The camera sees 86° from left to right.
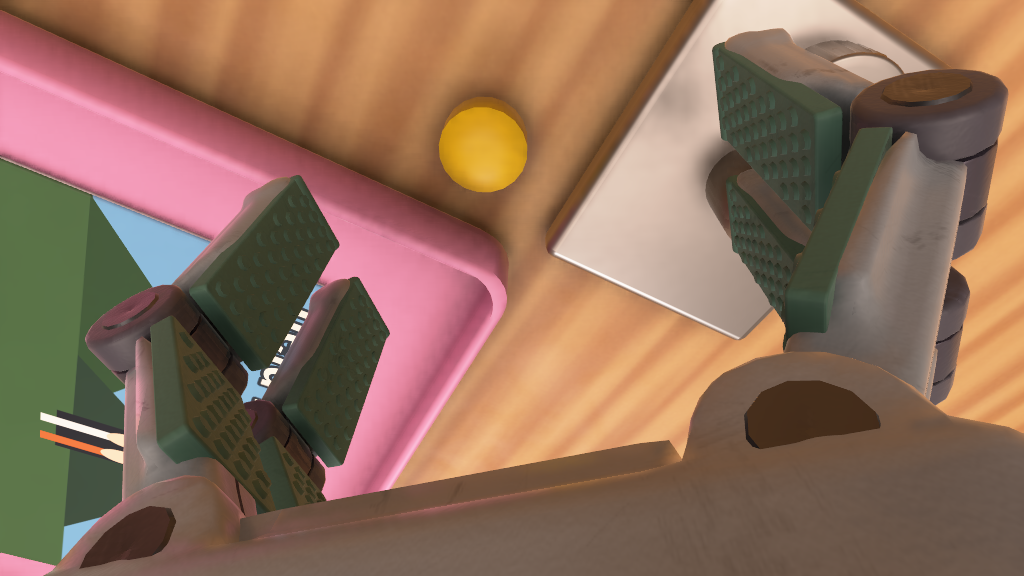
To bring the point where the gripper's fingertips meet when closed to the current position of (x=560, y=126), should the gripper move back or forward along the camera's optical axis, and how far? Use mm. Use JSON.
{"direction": "forward", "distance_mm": 55}

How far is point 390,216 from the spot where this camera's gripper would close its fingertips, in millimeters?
66

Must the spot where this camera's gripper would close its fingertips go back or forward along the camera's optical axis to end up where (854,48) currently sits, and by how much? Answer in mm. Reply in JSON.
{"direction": "forward", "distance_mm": 18}

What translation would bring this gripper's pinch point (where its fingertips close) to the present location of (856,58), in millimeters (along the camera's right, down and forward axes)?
(85, -45, 13)

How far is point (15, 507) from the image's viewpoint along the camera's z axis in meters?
0.302

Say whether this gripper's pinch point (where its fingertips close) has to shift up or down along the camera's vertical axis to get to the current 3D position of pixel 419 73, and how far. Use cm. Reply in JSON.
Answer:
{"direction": "up", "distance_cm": 5.4}

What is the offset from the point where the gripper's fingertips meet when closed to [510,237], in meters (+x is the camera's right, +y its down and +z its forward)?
(-0.003, -0.005, 0.080)

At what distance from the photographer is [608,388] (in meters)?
0.252

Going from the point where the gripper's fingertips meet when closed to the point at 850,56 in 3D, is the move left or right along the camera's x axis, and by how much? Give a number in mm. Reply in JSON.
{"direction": "right", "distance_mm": 84}

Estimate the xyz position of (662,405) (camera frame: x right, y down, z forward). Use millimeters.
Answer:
(70, 55, 258)

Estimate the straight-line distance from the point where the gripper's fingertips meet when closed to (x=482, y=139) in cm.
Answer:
5.1

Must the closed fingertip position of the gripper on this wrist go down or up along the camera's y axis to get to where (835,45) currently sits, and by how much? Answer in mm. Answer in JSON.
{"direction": "up", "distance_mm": 52}

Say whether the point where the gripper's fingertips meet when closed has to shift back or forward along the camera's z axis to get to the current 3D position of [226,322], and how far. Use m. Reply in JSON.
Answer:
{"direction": "back", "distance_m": 0.031}

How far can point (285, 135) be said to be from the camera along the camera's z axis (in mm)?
188

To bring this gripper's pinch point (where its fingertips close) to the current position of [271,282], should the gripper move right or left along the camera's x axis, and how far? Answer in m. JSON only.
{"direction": "left", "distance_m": 0.051}

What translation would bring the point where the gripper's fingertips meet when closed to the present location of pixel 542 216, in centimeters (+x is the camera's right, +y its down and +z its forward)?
(0.8, -1.2, 7.5)

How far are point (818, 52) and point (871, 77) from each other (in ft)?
0.049

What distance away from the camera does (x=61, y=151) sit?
187 millimetres
